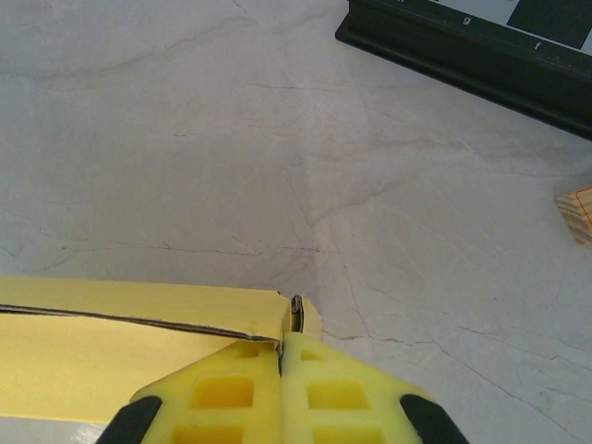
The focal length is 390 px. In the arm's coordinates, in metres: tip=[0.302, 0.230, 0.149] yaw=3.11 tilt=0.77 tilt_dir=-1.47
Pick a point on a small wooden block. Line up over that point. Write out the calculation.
Small wooden block: pixel (573, 204)
Going straight down, the gripper lands at: (308, 340)
Offset right in the picture ~ 0.151 m
Offset up in the picture ~ 0.072 m
Picture right, in the arm's axes = (cos(yaw), sin(yaw)) = (cos(3.11), sin(3.11)) = (-1.000, 0.032)
Picture up, in the arm's axes = (-sin(yaw), cos(yaw)) = (-0.032, -1.000)
Move = offset right * picture right + offset up * picture up = 0.151 * (-1.000, 0.032) + 0.072 * (-0.032, -1.000) = (-0.153, -0.067) m
Target = tip + move = (0.302, 0.230) + (-0.153, -0.067) = (0.149, 0.163) m
Length of the move = sqrt((-0.153)**2 + (-0.067)**2) = 0.167 m
Lined up to begin with (within 0.02 m)? 0.167 >= 0.02, so no
